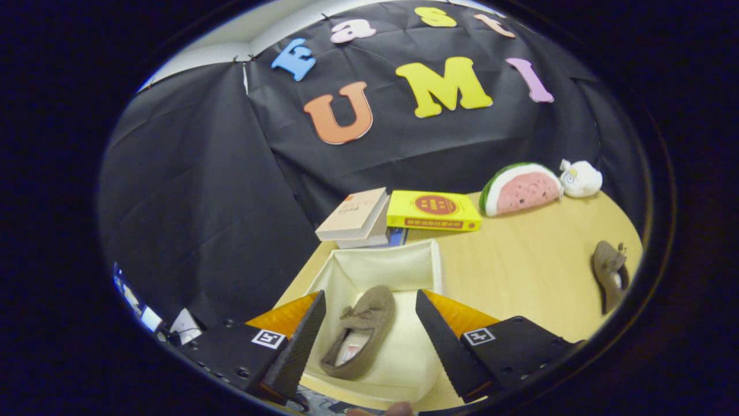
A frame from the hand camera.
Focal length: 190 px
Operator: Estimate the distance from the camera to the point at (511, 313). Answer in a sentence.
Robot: The camera's distance to the point at (511, 313) comes out to 19.9 centimetres.
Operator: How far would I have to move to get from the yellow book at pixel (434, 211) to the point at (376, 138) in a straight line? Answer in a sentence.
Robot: The distance separating the yellow book at pixel (434, 211) and the point at (376, 138) is roughly 46.8 centimetres.
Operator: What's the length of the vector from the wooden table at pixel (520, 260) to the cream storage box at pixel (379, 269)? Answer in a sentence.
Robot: Measured in 3D, the distance from the wooden table at pixel (520, 260) to the cream storage box at pixel (379, 269) is 32.6 centimetres.
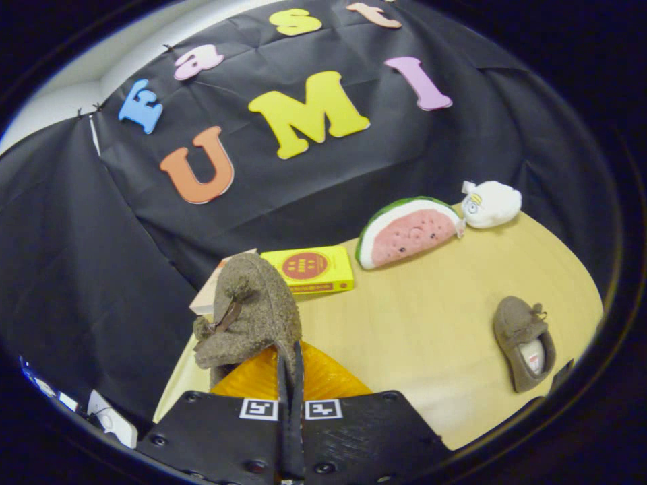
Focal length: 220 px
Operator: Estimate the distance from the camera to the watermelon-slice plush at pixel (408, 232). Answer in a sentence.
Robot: The camera's distance to the watermelon-slice plush at pixel (408, 232) comes out to 51.8 centimetres.
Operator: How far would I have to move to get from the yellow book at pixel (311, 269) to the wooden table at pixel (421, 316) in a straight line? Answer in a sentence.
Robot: The distance separating the yellow book at pixel (311, 269) and the wooden table at pixel (421, 316) is roughly 31.4 centimetres.
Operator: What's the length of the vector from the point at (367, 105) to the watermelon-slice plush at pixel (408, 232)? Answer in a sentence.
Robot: Measured in 3D, the distance from the point at (367, 105) to the watermelon-slice plush at pixel (408, 232) is 53.5 centimetres.
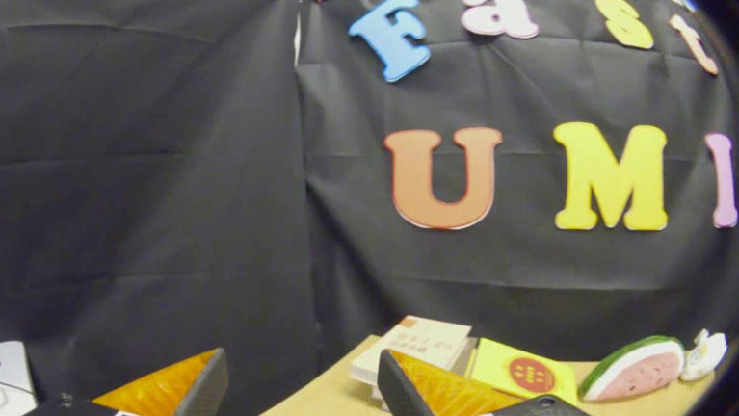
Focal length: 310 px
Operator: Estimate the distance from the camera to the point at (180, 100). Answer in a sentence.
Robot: The camera's distance to the point at (180, 100) comes out to 68.5 centimetres.
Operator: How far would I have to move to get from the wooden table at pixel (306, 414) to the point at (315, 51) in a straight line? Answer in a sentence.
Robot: The distance separating the wooden table at pixel (306, 414) and the point at (315, 51) is roughly 125.7 centimetres.
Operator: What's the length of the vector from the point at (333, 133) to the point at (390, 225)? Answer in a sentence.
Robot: Measured in 3D, the distance from the point at (333, 133) to the point at (390, 225) is 40.0 centimetres.
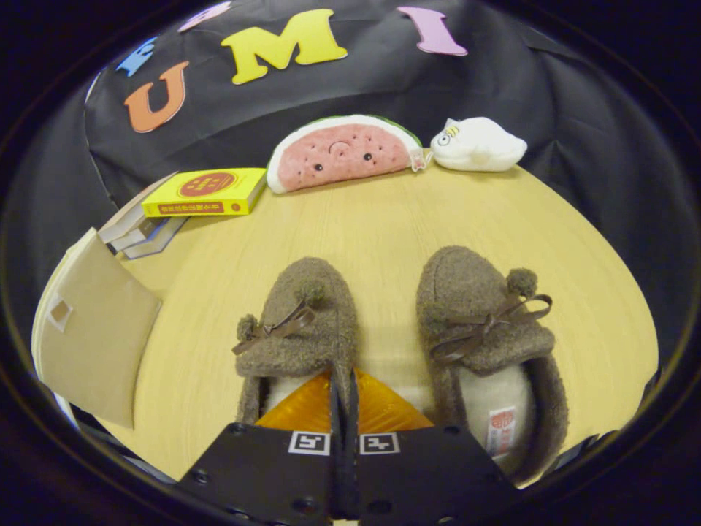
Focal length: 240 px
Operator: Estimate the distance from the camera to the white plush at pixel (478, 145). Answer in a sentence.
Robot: The camera's distance to the white plush at pixel (478, 145) comes out to 32.8 centimetres.
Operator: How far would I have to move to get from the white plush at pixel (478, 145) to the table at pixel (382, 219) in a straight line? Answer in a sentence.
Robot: The distance separating the white plush at pixel (478, 145) and the table at pixel (382, 219) is roughly 25.5 centimetres.
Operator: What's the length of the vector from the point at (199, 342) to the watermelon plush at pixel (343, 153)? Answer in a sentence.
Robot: Measured in 3D, the distance from the point at (199, 342) to the watermelon plush at pixel (343, 153) is 39.5 centimetres.
